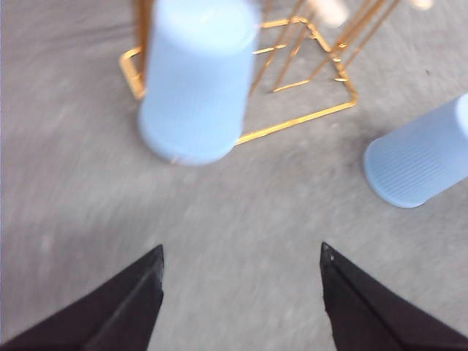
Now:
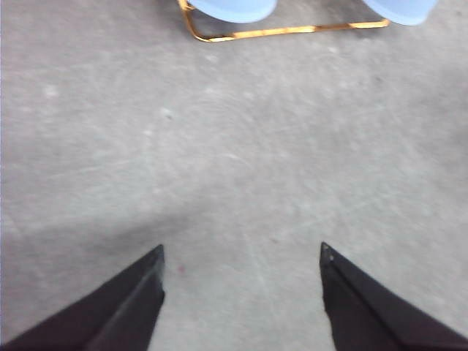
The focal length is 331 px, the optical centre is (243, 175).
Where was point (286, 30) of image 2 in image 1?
[256, 135]
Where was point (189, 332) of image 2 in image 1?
out of view
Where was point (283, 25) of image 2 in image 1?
[253, 129]
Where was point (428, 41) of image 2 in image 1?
[398, 111]
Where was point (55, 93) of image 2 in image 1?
[49, 249]
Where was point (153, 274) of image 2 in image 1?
on the gripper
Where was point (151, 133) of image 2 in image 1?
hidden
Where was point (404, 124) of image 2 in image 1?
[376, 209]
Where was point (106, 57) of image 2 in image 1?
[91, 201]
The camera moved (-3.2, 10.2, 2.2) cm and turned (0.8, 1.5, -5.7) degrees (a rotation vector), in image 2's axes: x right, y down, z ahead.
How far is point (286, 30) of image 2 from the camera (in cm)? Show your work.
Match in image 1: (256, 135)
Lens distortion: small
Corrected for the turn = (256, 135) rotated by (-0.8, -1.5, 5.7) degrees = (251, 141)
Disparity in y = 141 - 30 = 111 px
Pixels from centre = 141 - 175 = -34 px
Depth = (focal length * move down - pixels from centre * move ahead) / disparity = (331 * 10.2 - (-34) * 2.2) / 111 = (3376.2 - (-74.8)) / 111 = 3451 / 111 = 31.1 cm
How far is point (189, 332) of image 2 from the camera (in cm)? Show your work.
Match in image 1: out of view, so can't triangulate
Depth ≈ 20.5 cm
